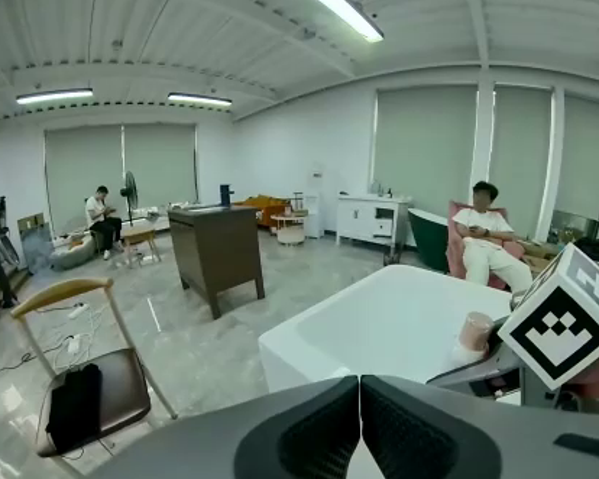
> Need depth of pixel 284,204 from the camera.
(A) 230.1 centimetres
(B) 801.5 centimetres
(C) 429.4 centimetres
C
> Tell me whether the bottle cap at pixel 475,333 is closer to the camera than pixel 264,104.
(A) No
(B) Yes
B
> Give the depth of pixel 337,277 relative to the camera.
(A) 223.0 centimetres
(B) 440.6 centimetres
A
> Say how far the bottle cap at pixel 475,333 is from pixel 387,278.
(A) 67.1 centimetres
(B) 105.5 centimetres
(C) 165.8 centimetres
A
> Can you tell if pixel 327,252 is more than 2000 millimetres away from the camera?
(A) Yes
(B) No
A
